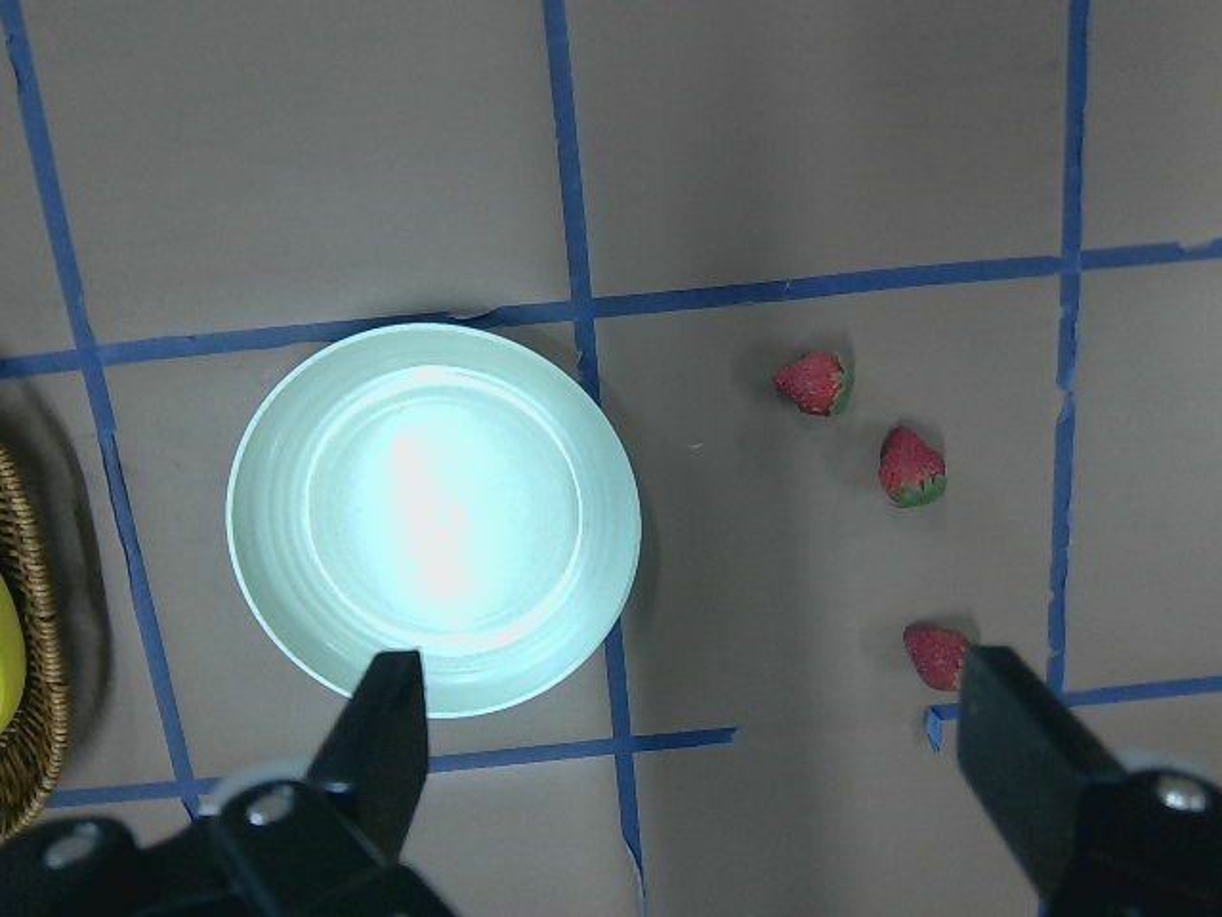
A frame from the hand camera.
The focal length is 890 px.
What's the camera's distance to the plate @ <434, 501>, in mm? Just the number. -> 448
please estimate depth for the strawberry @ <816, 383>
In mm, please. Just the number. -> 419
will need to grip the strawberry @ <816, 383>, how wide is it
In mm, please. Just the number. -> 37
